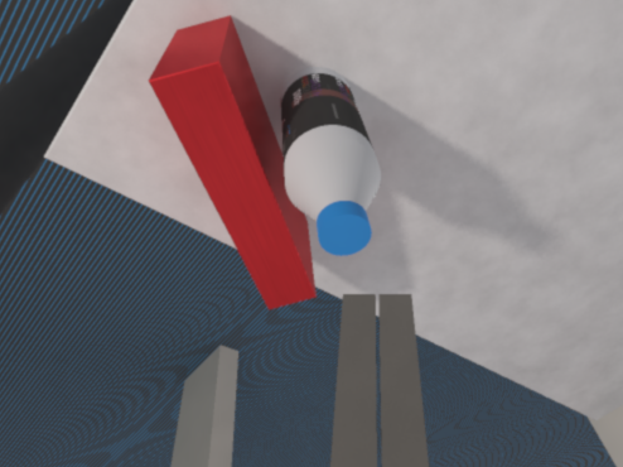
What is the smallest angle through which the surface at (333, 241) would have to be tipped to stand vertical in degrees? 90
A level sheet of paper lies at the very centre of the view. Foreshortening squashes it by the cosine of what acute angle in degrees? 40
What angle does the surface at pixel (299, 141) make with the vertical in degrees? 0
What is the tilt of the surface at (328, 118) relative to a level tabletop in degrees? 90
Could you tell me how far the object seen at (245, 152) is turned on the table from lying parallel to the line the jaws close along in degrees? 80
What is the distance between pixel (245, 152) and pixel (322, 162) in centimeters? 6
